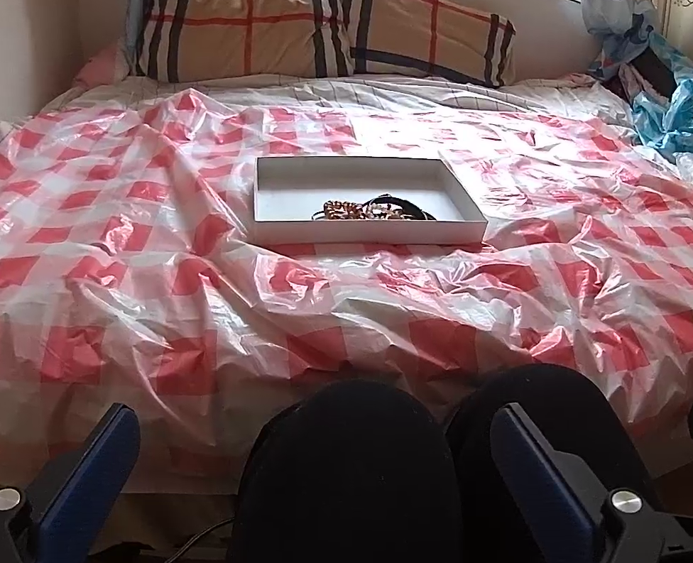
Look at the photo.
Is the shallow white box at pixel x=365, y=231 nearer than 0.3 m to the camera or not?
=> no
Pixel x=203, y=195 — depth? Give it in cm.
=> 54.0 cm
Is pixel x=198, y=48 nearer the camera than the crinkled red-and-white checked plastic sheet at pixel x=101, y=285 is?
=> no
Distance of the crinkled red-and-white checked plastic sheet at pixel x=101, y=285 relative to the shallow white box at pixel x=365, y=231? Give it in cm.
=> 30.3 cm
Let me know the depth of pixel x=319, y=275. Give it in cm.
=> 42.7 cm
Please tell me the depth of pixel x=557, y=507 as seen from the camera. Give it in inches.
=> 3.0 in
